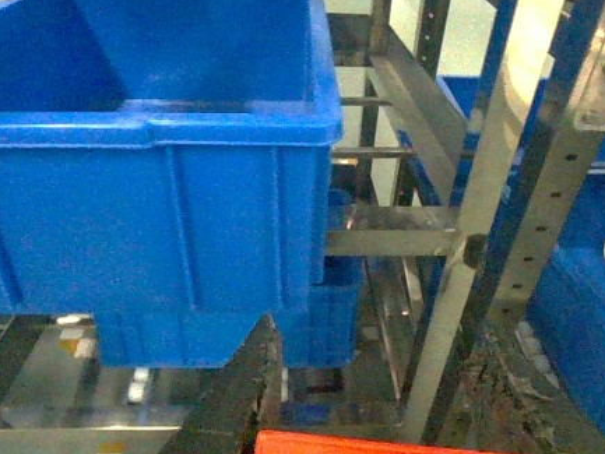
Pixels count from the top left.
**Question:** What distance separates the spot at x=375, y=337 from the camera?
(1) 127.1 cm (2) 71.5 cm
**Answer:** (1)

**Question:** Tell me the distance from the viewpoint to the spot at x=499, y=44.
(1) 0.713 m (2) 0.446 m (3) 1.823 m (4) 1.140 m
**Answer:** (2)

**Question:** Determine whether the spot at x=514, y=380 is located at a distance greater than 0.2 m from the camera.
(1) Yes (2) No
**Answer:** (2)

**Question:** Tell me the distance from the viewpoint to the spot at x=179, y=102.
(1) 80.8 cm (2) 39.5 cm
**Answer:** (1)

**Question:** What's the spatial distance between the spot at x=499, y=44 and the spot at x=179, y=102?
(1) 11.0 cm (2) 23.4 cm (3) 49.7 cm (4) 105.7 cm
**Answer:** (3)

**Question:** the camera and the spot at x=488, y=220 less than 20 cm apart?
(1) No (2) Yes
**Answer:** (1)

